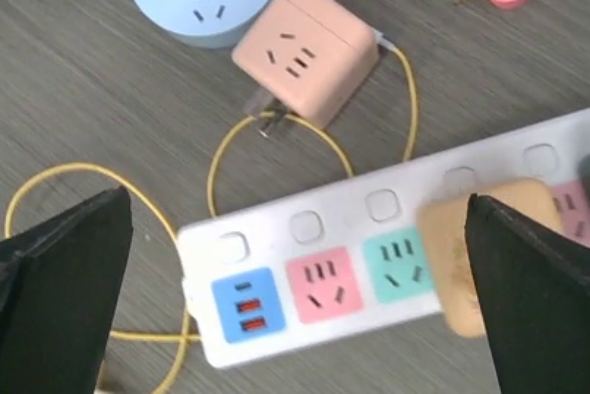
Query: Is the beige cube plug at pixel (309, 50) at a distance of more than 12 cm from the gripper's fingertips, in a straight line? (yes/no)
Result: Yes
Query: Horizontally, is the gripper to the left or right of the white power strip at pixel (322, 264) in the frame?
Result: left
Query: As seen in the frame, should the beige cube plug be carried up or down to reach the white power strip?
Result: down
